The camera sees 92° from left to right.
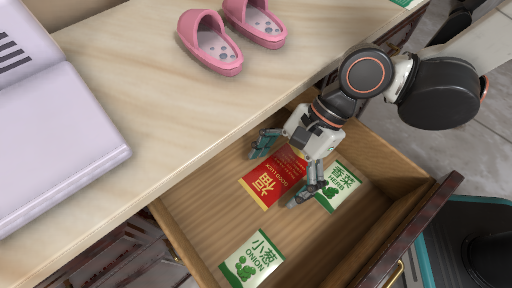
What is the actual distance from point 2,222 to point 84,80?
0.240 meters

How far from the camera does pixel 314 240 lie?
1.518 feet

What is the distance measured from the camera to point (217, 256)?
450 mm

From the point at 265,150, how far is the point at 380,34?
1.076 feet

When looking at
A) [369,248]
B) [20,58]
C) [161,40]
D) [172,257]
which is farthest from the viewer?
[172,257]

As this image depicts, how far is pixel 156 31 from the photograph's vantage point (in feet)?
1.569

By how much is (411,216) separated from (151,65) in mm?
472

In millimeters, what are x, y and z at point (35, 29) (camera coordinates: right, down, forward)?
(-324, -168, 366)

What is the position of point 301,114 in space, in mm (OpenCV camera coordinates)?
(76, -49, 415)

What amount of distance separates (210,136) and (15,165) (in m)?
0.248

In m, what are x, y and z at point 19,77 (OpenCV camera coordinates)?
(-0.371, -0.104, 0.391)

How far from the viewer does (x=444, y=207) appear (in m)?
0.909

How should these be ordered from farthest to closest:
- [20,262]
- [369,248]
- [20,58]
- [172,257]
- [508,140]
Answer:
[508,140]
[172,257]
[20,58]
[369,248]
[20,262]

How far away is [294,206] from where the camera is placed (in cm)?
45.7

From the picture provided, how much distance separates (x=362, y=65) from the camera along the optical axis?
330 mm

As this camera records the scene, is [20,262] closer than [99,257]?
Yes

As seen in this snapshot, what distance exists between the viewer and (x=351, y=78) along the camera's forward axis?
342 millimetres

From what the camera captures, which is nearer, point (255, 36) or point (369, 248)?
point (369, 248)

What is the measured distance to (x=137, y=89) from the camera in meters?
0.407

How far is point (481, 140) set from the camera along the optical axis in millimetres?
1275

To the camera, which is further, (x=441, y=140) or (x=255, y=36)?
(x=441, y=140)

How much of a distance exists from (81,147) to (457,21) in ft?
1.699

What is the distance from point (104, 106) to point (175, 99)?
11.0 cm
